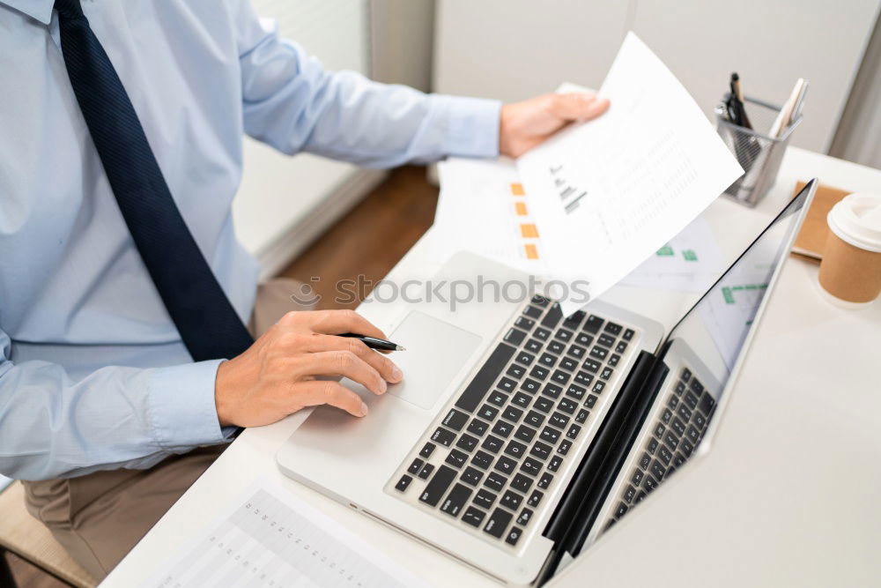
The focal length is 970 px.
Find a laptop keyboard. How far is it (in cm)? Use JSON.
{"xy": [515, 421], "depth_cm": 85.8}
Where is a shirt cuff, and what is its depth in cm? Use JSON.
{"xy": [184, 405], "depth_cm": 89.1}
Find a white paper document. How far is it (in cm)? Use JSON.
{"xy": [625, 175], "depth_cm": 98.4}
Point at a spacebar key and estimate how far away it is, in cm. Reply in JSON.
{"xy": [484, 378], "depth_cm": 89.4}
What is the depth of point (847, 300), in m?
0.997
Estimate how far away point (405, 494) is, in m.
0.808
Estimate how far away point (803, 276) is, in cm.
103.7
